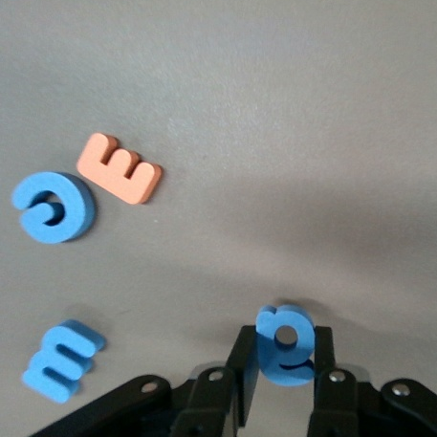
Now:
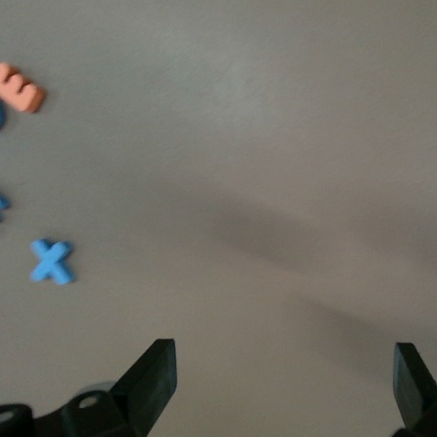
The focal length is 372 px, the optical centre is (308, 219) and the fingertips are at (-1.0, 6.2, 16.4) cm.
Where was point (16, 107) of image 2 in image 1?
[126, 197]
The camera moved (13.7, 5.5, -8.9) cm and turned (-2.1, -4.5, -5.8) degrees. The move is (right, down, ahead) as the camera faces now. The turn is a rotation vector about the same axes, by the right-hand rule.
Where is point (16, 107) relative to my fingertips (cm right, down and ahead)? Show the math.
Match in image 1: (126, 197)
Lens distortion: small
Corrected for the turn = (126, 197) rotated by (2.1, 4.5, 5.8) degrees = (164, 168)
Disparity in x = 164 - 16 = 148 px
Pixels from centre = 164 - 308 = -144 px
Depth = (focal length * move right - pixels from centre * move ahead) / disparity = (372 * 13.7 - (-144) * (-8.9)) / 148 = (5096.4 - 1281.6) / 148 = 3814.8 / 148 = 25.8 cm
Right of the camera ~ -20.5 cm
Down from the camera ~ -7.8 cm
From the fingertips = (right, down, depth) - fingertips = (-20.5, -7.8, 25.8) - (-1.0, 6.2, 16.4) = (-19.5, -14.0, 9.4) cm
Between the fingers? no
